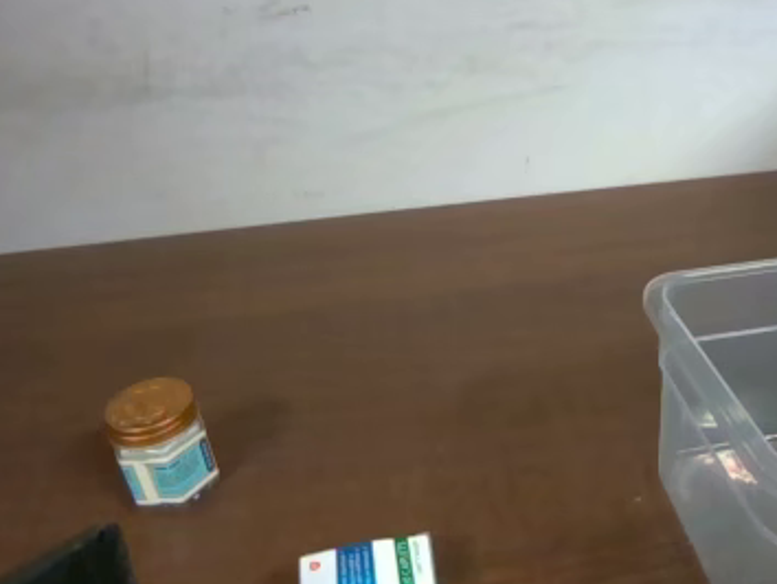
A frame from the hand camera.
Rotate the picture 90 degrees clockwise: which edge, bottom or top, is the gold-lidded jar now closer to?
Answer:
top
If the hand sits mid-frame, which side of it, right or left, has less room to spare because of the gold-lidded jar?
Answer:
left
